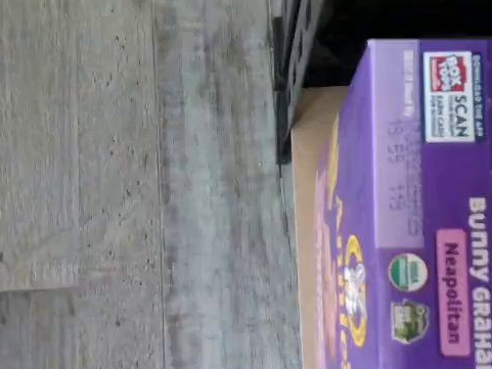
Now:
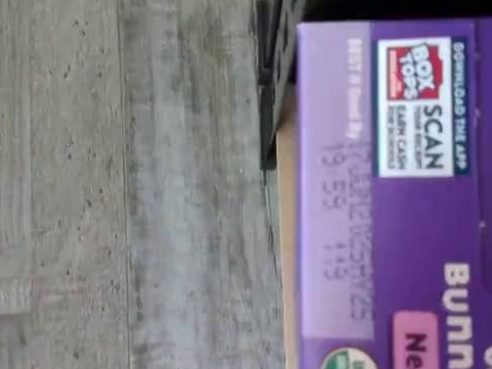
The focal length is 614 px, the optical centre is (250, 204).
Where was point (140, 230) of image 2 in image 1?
[172, 216]
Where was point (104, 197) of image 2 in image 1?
[141, 188]
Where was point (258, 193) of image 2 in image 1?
[274, 184]
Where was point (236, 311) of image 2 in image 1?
[256, 286]
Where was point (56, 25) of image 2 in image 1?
[99, 40]
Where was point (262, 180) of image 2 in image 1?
[277, 173]
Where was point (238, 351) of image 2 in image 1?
[258, 320]
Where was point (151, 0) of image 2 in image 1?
[181, 19]
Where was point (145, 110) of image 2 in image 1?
[176, 113]
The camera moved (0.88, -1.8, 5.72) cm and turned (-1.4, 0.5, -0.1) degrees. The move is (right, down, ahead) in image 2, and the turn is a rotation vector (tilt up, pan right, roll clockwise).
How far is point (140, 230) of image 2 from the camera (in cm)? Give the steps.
Same point in image 1: (172, 216)
Lens distortion: small
Without the rotation = (172, 216) rotated by (1.4, -0.5, 0.1) degrees = (167, 201)
Parallax in y = 201 − 230 = -29 px
Pixels from centre = 201 − 204 = -3 px
Depth = (focal length × move down − pixels from centre × move ahead) / parallax = (614 × (-1.8) − (-3) × 5.72) / (-29) = (-1105.2 − (-17.16)) / (-29) = -1088.04 / (-29) = 37.5 cm
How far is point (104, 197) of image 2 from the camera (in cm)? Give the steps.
Same point in image 1: (141, 188)
Lens distortion: small
Without the rotation = (141, 188) rotated by (1.4, -0.5, 0.1) degrees = (135, 173)
Parallax in x = 135 − 104 = 31 px
Pixels from centre = 135 − 250 = -115 px
Depth = (focal length × move right − pixels from centre × move ahead) / parallax = (614 × 0.88 − (-115) × 5.72) / 31 = (540.32 − (-657.8)) / 31 = 1198.12 / 31 = 38.6 cm
